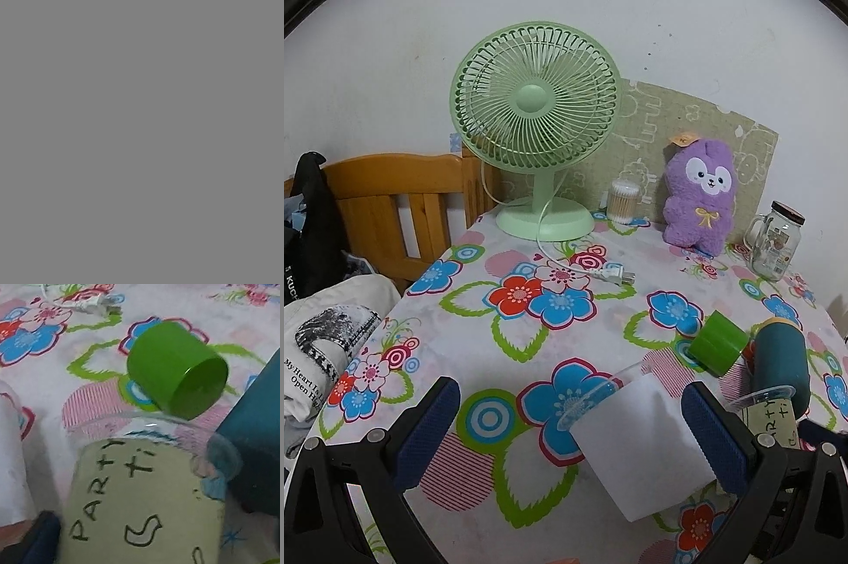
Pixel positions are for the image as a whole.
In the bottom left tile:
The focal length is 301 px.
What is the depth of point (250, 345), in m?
0.257
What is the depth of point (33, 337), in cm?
27.3
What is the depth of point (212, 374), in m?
0.181
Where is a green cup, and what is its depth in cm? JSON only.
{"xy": [177, 375], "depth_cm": 16.7}
